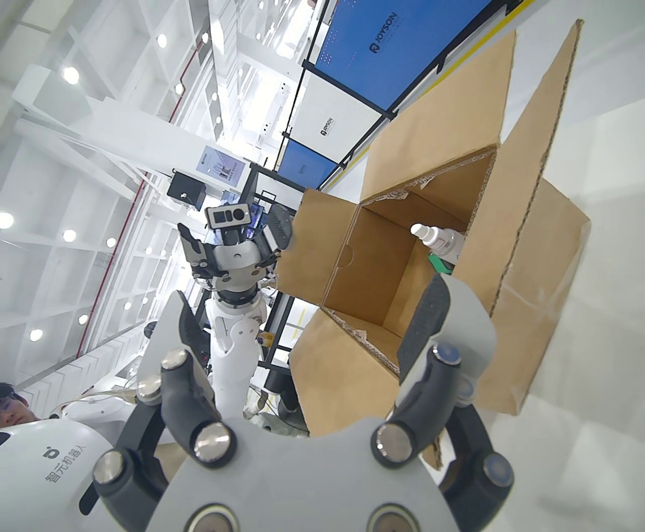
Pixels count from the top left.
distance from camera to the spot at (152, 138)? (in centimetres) Its depth is about 321cm.
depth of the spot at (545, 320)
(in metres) Depth: 0.25m.
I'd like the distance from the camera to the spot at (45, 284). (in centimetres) It's 391cm away.
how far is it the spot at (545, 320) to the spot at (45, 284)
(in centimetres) 612cm or so.
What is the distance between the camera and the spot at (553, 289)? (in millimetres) Its depth is about 245mm.
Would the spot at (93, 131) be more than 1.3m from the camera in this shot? yes
